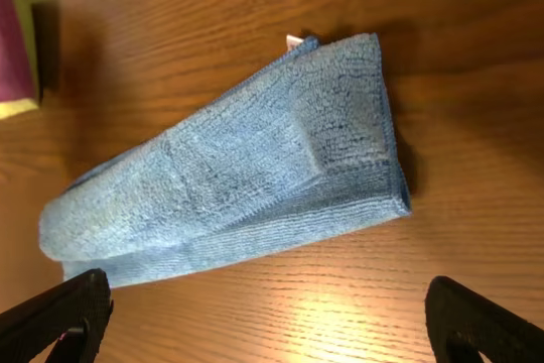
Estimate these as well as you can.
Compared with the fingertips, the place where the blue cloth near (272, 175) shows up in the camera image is higher.
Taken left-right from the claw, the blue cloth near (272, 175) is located 0.003 m right.
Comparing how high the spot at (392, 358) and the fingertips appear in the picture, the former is lower.
